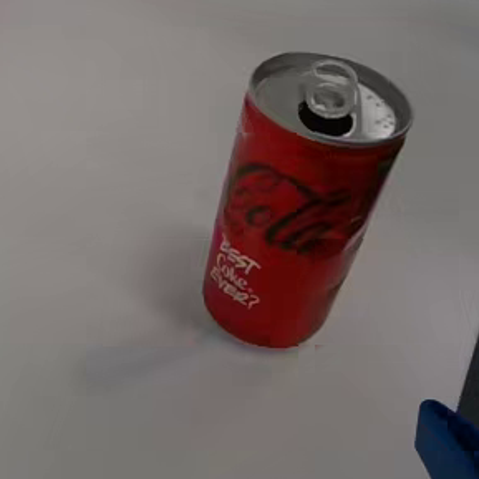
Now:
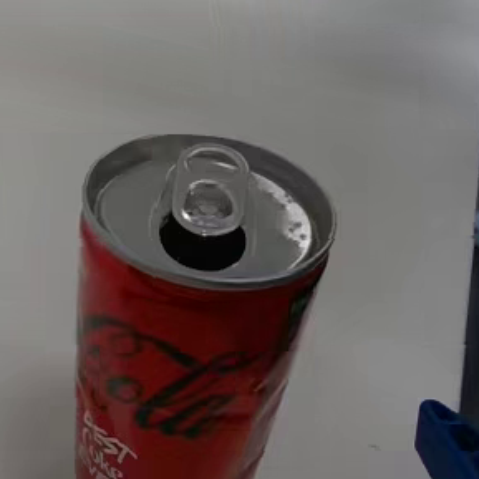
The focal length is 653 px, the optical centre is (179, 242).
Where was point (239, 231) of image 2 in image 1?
[348, 116]
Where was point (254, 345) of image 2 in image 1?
[351, 188]
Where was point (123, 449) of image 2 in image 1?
[250, 263]
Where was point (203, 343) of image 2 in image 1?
[320, 183]
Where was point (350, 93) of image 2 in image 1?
[432, 44]
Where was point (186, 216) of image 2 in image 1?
[314, 104]
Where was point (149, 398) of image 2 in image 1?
[277, 222]
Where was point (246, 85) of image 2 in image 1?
[340, 30]
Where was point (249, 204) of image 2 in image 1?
[355, 101]
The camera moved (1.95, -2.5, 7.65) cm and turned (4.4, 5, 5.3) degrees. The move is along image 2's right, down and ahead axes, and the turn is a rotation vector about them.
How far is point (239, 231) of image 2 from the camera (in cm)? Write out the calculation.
Match in image 1: (348, 116)
Lens distortion: small
With the camera's turn undone = (348, 116) rotated by (-4.4, -5, -5.3) degrees = (277, 157)
Parallax in y = 157 - 231 = -74 px
Pixels from centre = 157 - 242 = -85 px
Depth = (focal length · move down - pixels from centre · move ahead) / parallax = (653 · (-2.5) - (-85) · 7.65) / (-74) = (-1632.5 - (-650.25)) / (-74) = -982.25 / (-74) = 13.3 cm
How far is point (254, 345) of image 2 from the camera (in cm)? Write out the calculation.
Match in image 1: (351, 188)
Lens distortion: small
With the camera's turn undone = (351, 188) rotated by (-4.4, -5, -5.3) degrees = (287, 226)
Parallax in y = 226 - 345 = -119 px
Pixels from centre = 226 - 242 = -16 px
Depth = (focal length · move down - pixels from centre · move ahead) / parallax = (653 · (-2.5) - (-16) · 7.65) / (-119) = (-1632.5 - (-122.4)) / (-119) = -1510.1 / (-119) = 12.7 cm
